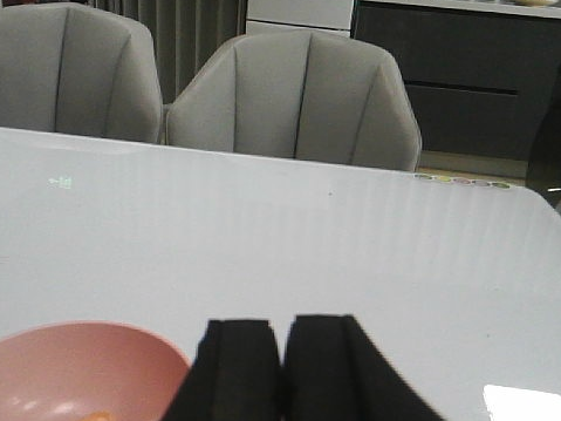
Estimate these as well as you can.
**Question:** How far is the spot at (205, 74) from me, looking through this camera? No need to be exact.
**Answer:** It's about 1.11 m away.

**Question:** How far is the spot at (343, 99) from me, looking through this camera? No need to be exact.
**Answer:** It's about 1.12 m away.

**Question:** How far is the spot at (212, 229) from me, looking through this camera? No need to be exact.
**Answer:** It's about 0.63 m away.

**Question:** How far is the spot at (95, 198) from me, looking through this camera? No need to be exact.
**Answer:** It's about 0.68 m away.

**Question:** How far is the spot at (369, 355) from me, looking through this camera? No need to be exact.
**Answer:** It's about 0.10 m away.

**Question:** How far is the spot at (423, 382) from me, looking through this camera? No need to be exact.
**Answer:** It's about 0.43 m away.

